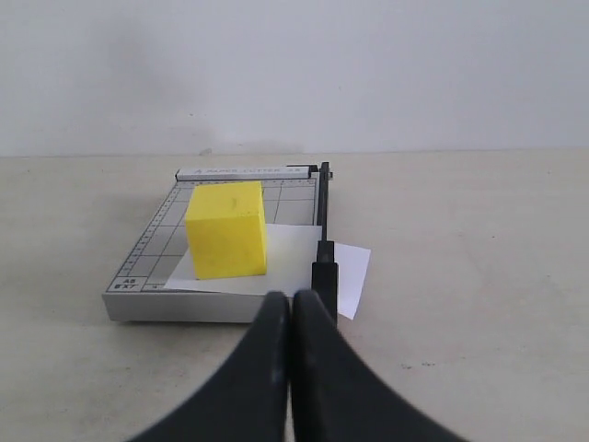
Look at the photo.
Q1. How far does the camera sit from pixel [290, 237] in mm? Digits only.
A1. 432

Q2. How far does pixel [92, 427] lie from the point of view of this shot in mm? Digits only.
A2. 316

Q3. Where along the depth axis is pixel [213, 220], counting from the camera in mm? Digits only.
A3. 358

Q4. How far does the camera sit from pixel [352, 319] in mm? Digits only.
A4. 387

Q5. Is pixel [510, 151] in excess of 300 millimetres from the lens? (yes/no)
A5. Yes

Q6. Estimate how far from the lens pixel [382, 155] is. Answer in mm. Digits only.
A6. 669

Q7. How far does the camera sit from pixel [174, 191] in mm? Digits only.
A7. 530

